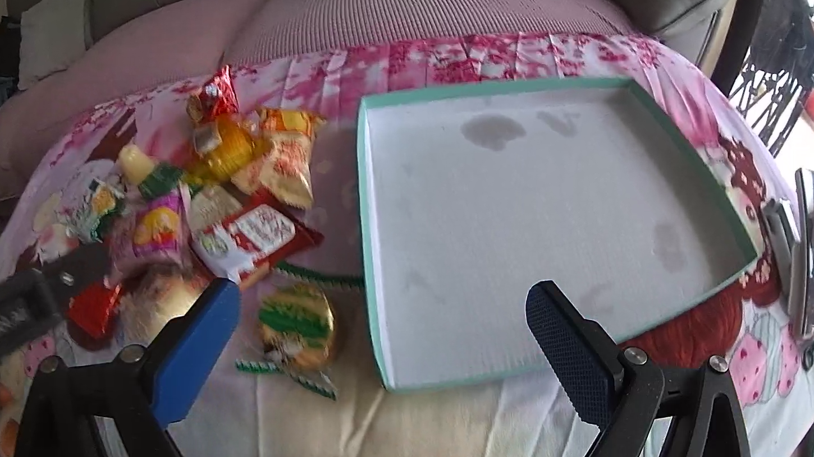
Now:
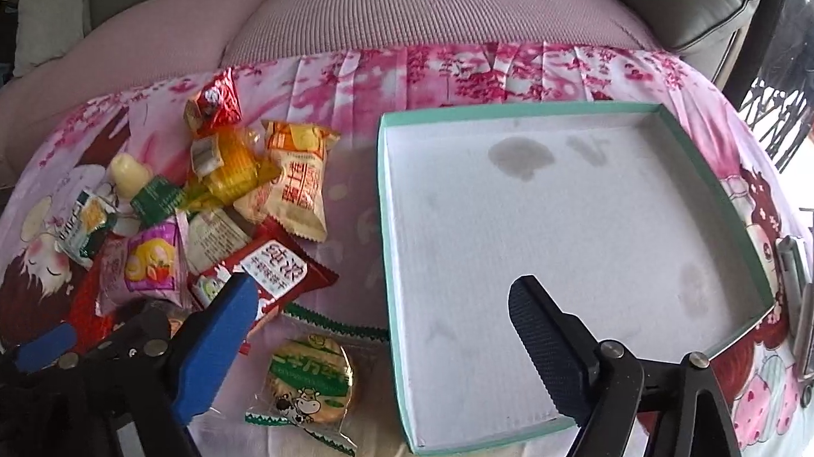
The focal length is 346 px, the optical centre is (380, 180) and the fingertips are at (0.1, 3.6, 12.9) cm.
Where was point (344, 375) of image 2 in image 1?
[325, 317]
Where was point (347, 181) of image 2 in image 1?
[333, 158]
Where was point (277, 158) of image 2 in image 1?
[269, 136]
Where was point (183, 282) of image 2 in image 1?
[185, 243]
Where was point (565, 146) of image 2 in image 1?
[535, 120]
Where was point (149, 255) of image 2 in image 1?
[155, 222]
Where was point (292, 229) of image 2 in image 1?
[283, 198]
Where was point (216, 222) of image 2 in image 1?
[215, 197]
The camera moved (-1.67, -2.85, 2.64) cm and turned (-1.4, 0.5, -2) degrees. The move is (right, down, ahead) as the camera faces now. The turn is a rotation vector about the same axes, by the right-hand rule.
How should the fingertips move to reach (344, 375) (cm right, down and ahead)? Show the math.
Match in image 1: (325, 317)
Lens distortion: too large to triangulate
Depth by eye ≈ 15.8 cm
Right of the camera ≈ -1.9 cm
Down from the camera ≈ 10.1 cm
From the fingertips = (right, down, depth) − fingertips = (-1.9, 10.1, 15.8) − (0.1, 3.6, 12.9) = (-2.0, 6.5, 2.9) cm
Would the fingertips close on that exact spot? no
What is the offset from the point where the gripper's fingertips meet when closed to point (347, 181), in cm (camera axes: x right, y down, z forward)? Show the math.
Match in image 1: (333, 158)
Lens distortion: small
With the camera's turn undone = (333, 158) rotated by (1.4, -0.5, 2) degrees = (331, 148)
Disparity in y = 148 − 181 = -33 px
Pixels from centre = 148 − 180 = -32 px
Depth = (focal length × move down − pixels from centre × move ahead) ÷ disparity = (346 × (-2.85) − (-32) × 2.64) ÷ (-33) = (-986.1 − (-84.48)) ÷ (-33) = -901.62 ÷ (-33) = 27.3 cm
Right of the camera = (x − centre x) × depth ÷ focal length = (347 − 380) × 27.3 ÷ 346 = -2.6 cm
Down from the camera = (y − centre y) × depth ÷ focal length = (181 − 180) × 27.3 ÷ 346 = 0.1 cm
From the fingertips = (right, down, depth) − fingertips = (-2.6, 0.1, 27.3) − (0.1, 3.6, 12.9) = (-2.7, -3.5, 14.4) cm
Would the fingertips close on that exact spot? no
